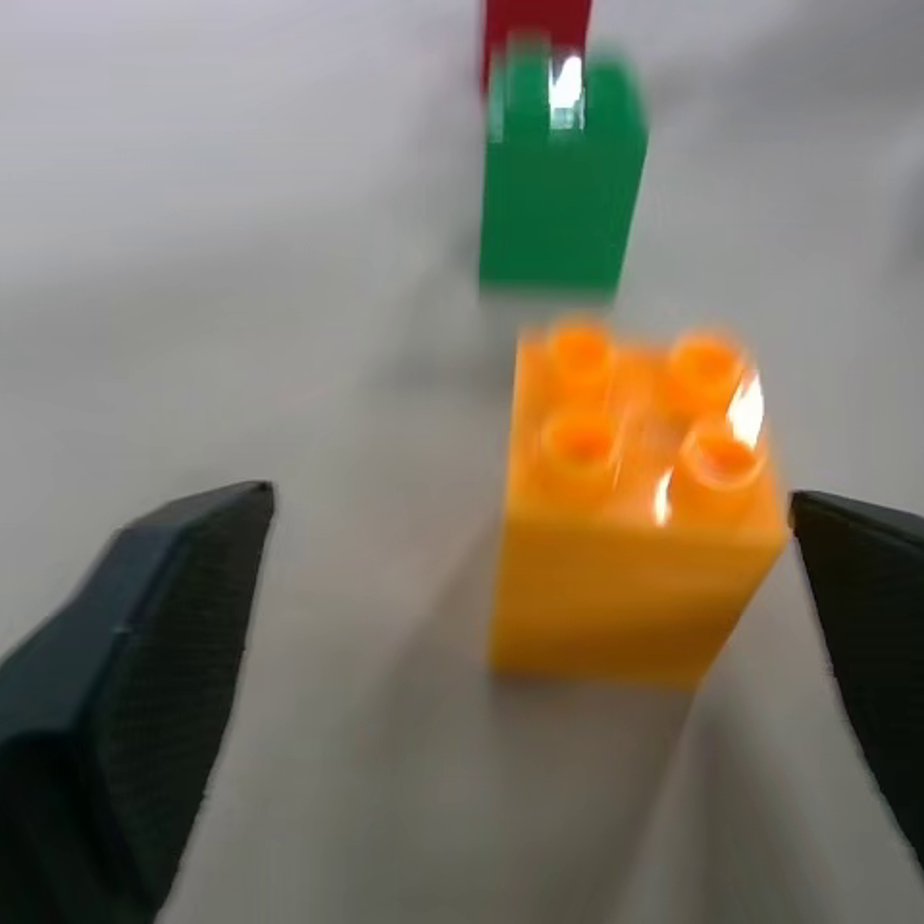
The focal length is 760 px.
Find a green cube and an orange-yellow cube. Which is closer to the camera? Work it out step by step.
Green cube: at (561, 178), depth ≈ 15.9 cm
Orange-yellow cube: at (634, 505), depth ≈ 9.0 cm
Depths: 9.0 < 15.9
Closer to the camera: orange-yellow cube
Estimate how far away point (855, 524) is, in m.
0.09
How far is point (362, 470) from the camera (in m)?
0.14
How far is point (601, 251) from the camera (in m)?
0.17
